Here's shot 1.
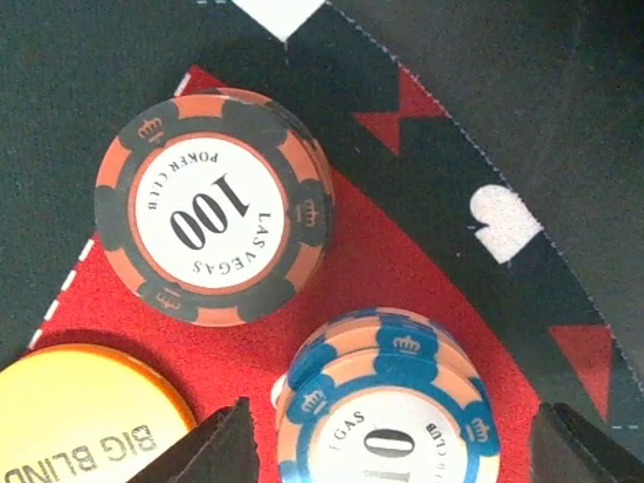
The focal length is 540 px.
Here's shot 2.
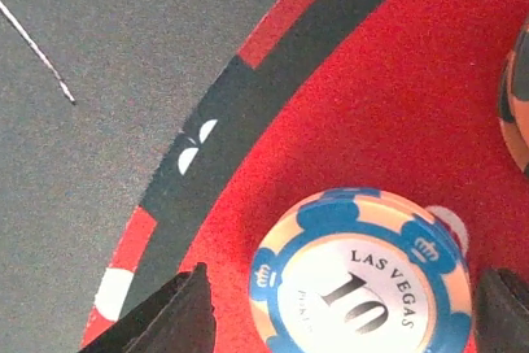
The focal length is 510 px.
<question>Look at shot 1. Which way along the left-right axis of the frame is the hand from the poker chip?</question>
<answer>right</answer>
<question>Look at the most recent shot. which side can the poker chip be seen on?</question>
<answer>right</answer>
